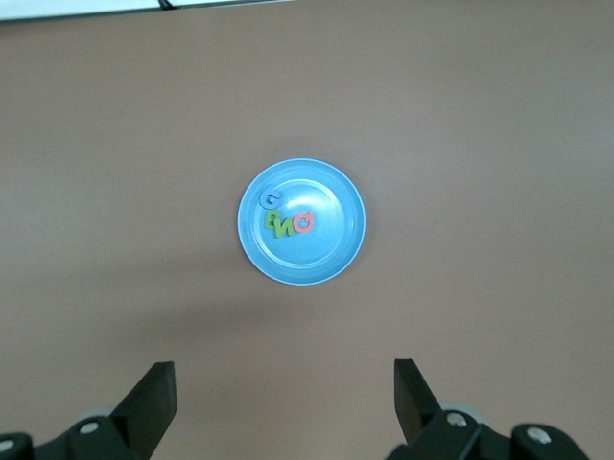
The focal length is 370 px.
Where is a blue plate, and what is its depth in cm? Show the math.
Position in the image: (301, 210)
Edges: (238, 221), (365, 221)
Size in the image = 365 - 238 = 127 px
Physical size ≈ 19.7 cm
Depth = focal length × physical size / size in the image = 370 × 19.7 / 127 = 57.4 cm
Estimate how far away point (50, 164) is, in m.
0.582
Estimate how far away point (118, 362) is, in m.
0.606
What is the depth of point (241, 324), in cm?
60.8
